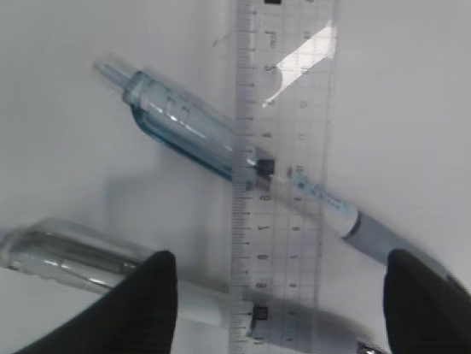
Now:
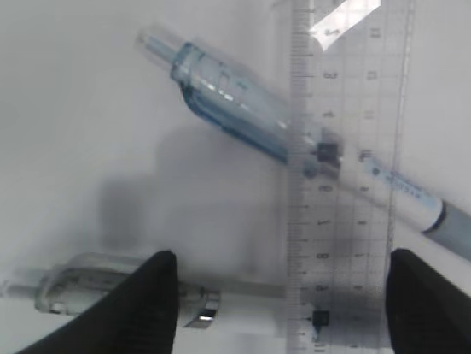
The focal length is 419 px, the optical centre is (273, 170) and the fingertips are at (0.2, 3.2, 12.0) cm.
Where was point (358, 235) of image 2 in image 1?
[293, 239]
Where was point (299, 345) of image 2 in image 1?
[241, 337]
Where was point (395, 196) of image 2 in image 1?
[323, 206]
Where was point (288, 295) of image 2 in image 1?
[232, 291]
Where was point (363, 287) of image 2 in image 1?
[297, 286]
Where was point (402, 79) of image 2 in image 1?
[328, 108]
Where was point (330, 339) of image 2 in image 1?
[268, 332]
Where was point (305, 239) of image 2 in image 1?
[248, 242]
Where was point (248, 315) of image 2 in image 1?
[197, 306]
